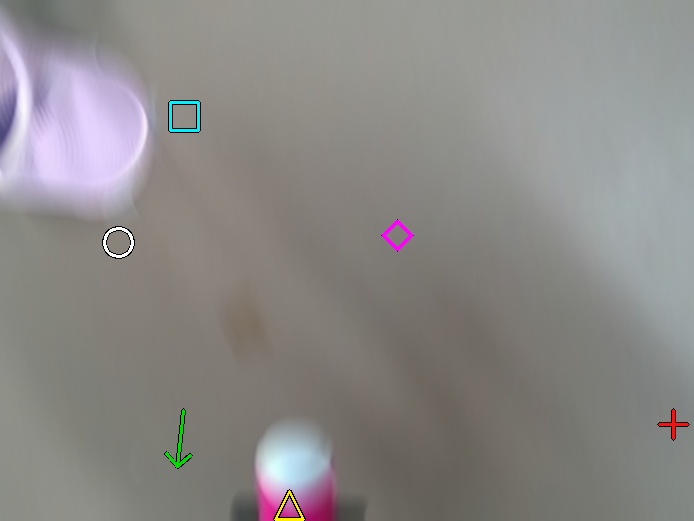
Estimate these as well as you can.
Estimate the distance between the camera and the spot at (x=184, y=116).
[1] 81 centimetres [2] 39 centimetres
2

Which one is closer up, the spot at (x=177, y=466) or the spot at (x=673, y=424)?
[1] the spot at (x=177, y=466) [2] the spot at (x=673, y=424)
2

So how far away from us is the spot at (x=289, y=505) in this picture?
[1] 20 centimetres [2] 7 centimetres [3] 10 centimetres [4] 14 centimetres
4

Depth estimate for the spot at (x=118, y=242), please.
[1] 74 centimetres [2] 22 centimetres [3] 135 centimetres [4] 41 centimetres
4

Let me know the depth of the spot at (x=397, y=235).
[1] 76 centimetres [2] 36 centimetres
2

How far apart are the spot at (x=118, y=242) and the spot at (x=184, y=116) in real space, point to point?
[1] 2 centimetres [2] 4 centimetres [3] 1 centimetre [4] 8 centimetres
4

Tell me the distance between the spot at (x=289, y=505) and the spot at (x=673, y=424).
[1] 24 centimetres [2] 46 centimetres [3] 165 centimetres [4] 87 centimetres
1

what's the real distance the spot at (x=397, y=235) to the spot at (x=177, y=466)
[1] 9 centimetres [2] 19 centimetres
2

